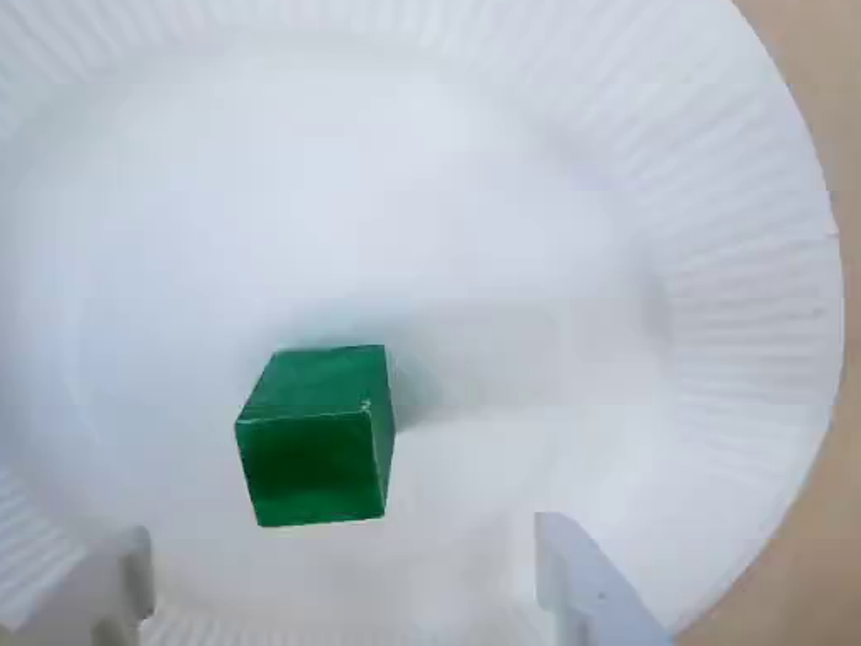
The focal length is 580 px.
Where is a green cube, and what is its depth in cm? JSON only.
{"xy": [316, 435], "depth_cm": 9.4}
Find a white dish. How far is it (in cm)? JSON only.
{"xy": [706, 178], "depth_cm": 10.2}
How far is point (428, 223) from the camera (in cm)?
10.8
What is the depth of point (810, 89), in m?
0.10
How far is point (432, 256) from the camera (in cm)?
11.1
